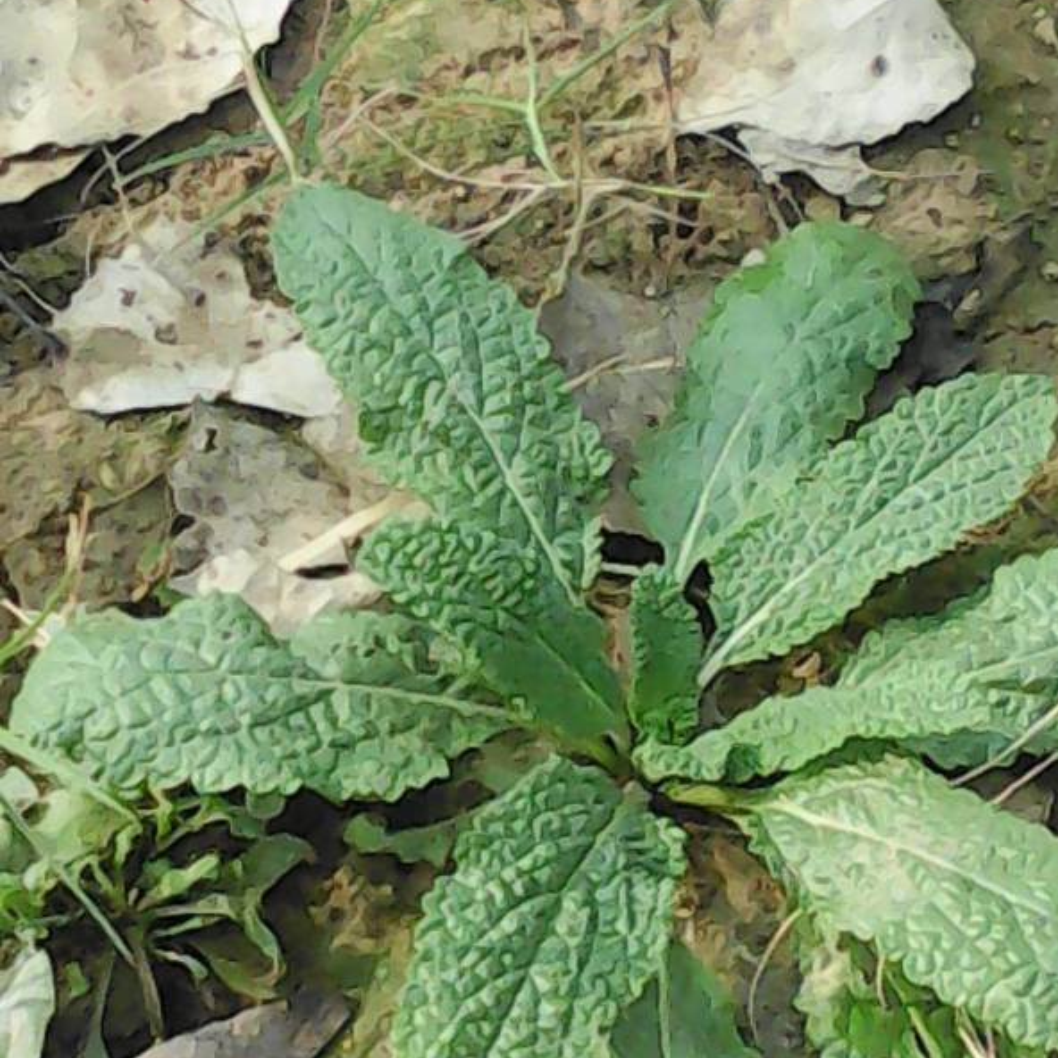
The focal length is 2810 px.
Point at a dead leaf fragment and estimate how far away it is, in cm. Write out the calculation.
Position in the image: (826, 56)
Edge pixels: (680, 127), (937, 2)
Apparent size = sqrt((937 - 680)**2 + (127 - 2)**2) = 286 px
Actual size ~ 5.0 cm
Depth = focal length * actual size / apparent size = 2810 * 5.0 / 286 = 49.1 cm
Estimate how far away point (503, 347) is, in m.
0.44
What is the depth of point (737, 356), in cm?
45.1
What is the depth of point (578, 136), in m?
0.49
